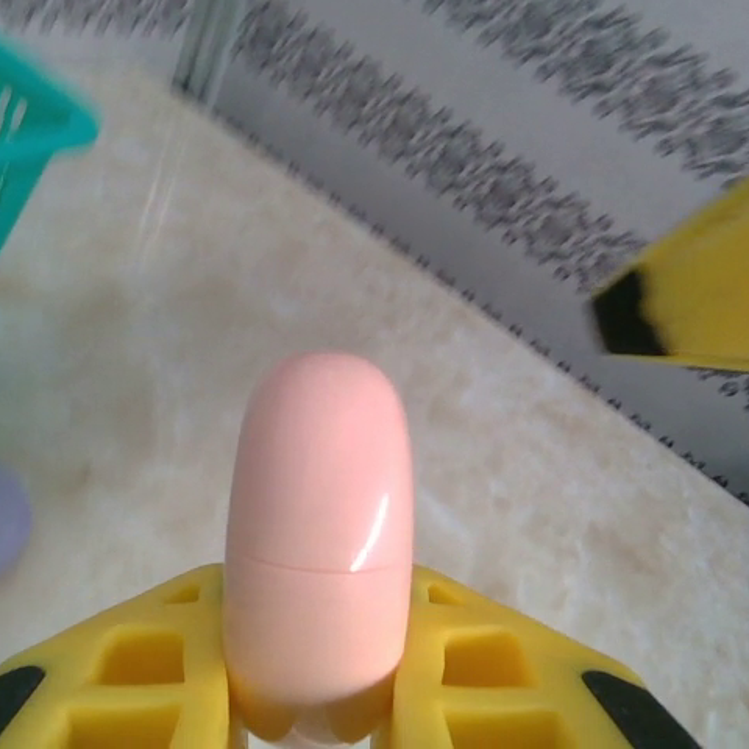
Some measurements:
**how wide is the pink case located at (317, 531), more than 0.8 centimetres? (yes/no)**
yes

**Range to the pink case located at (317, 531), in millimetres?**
The camera is 58 millimetres from the pink case located at (317, 531).

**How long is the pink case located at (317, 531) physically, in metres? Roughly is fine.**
Roughly 0.04 metres at its longest.

